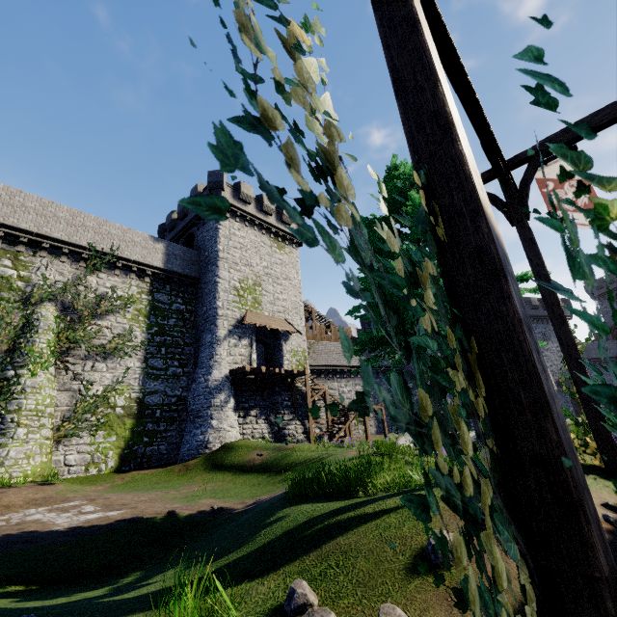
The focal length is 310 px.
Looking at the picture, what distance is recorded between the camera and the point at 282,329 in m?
27.0

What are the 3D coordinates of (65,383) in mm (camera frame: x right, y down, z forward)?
(-14031, 4306, 17781)

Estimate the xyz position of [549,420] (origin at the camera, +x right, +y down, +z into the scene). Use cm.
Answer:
(87, 41, 111)

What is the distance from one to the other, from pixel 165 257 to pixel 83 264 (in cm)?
543

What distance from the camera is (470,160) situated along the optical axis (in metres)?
1.65

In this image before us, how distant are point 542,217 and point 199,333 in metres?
25.3

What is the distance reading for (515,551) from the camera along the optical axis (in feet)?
3.30

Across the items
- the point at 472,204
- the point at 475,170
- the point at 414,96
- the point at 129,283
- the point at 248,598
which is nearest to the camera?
the point at 472,204

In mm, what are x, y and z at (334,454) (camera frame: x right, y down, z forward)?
(1154, 6599, 13938)

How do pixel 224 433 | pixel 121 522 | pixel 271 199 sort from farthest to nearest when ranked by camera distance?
pixel 224 433 → pixel 121 522 → pixel 271 199

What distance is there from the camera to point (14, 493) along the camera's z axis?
11.7m

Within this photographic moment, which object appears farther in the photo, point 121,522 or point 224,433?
point 224,433

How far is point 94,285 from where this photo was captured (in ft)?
66.9

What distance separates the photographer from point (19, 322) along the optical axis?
1695cm

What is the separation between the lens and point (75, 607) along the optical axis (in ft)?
11.9

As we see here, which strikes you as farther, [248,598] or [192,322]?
[192,322]

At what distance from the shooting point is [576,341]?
5.96m

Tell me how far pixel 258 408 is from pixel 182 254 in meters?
13.9

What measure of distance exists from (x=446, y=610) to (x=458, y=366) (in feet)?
7.28

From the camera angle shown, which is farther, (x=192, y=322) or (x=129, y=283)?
(x=192, y=322)

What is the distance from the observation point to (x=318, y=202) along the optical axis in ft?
2.52

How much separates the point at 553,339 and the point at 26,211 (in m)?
60.7

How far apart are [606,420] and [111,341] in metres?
22.9
